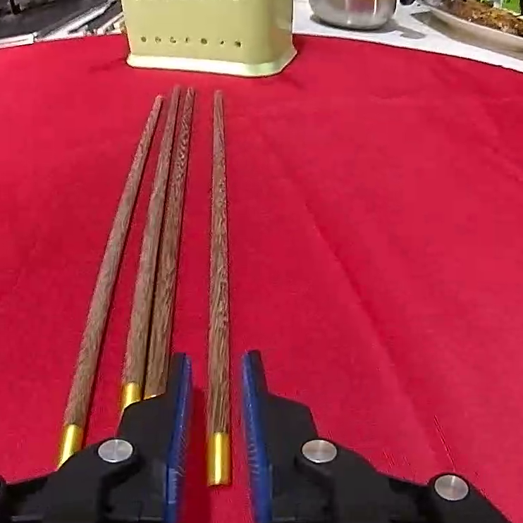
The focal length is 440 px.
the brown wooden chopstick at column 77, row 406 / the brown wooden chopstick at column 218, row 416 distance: 4.6 cm
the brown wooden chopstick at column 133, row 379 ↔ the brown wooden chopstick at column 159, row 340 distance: 1.7 cm
